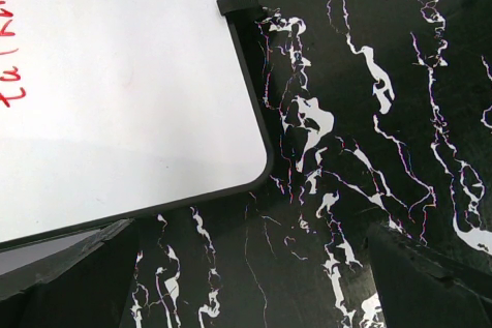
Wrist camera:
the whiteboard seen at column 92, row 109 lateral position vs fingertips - 11 cm to the left
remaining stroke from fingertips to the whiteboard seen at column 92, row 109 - 13 cm
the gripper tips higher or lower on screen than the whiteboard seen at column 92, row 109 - lower
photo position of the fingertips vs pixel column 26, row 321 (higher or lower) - higher
